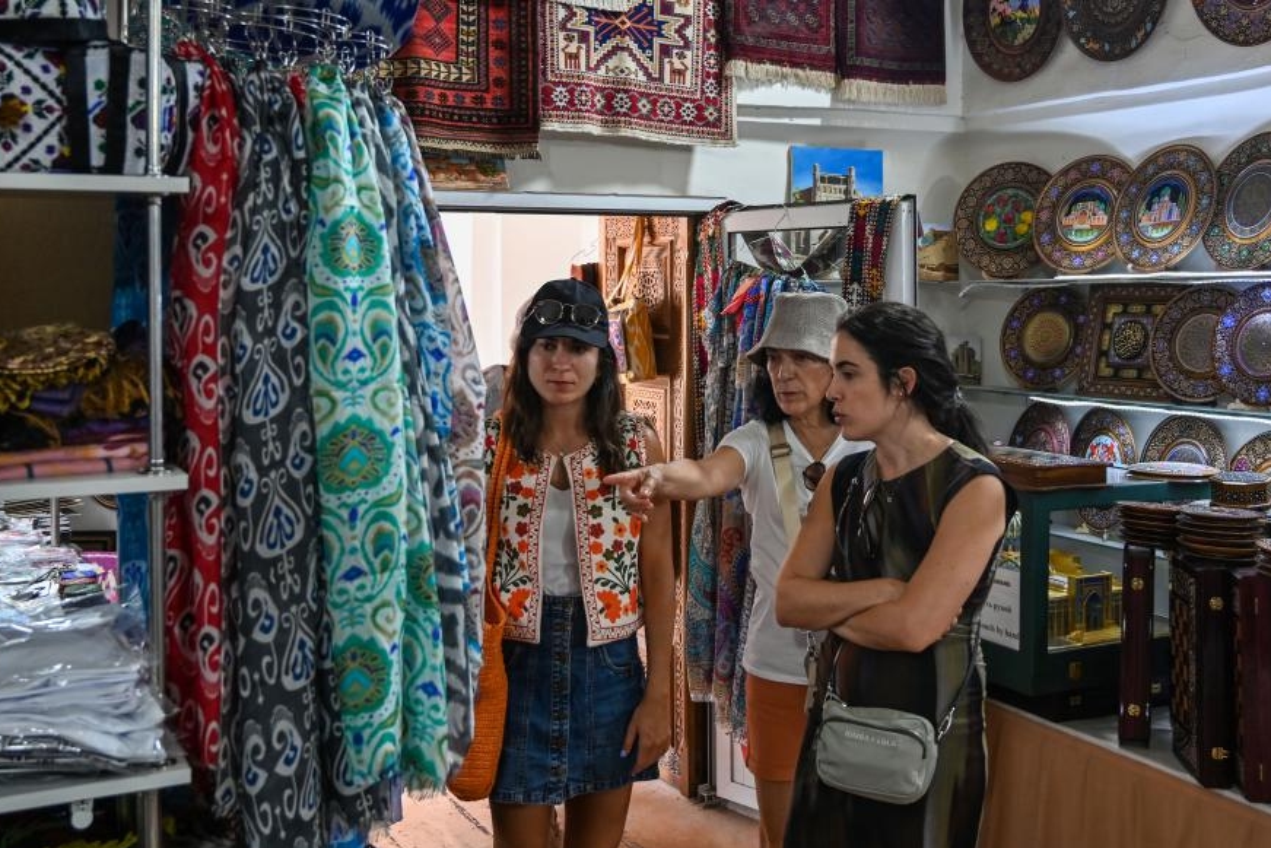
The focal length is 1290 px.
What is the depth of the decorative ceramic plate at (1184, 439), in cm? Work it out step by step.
Opposite edges: (1144, 444), (1227, 452)
Actual size ~ 30.0 cm
Size in pixels = sqrt((1227 - 1144)**2 + (452 - 444)**2) = 83 px
Depth = focal length * actual size / size in pixels = 1290 * 30.0 / 83 = 466.3 cm
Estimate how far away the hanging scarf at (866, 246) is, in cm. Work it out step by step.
Opposite edges: (875, 198), (858, 306)
Actual size ~ 28.7 cm
Size in pixels = sqrt((875 - 858)**2 + (306 - 198)**2) = 109 px
Depth = focal length * actual size / size in pixels = 1290 * 28.7 / 109 = 339.7 cm
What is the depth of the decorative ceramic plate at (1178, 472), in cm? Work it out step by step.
Opposite edges: (1128, 471), (1218, 471)
Actual size ~ 24.0 cm
Size in pixels = 1218 - 1128 = 90 px
Depth = focal length * actual size / size in pixels = 1290 * 24.0 / 90 = 344.0 cm
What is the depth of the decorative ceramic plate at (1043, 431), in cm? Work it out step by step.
Opposite edges: (1008, 438), (1071, 438)
Actual size ~ 25.0 cm
Size in pixels = 1071 - 1008 = 63 px
Depth = focal length * actual size / size in pixels = 1290 * 25.0 / 63 = 511.9 cm
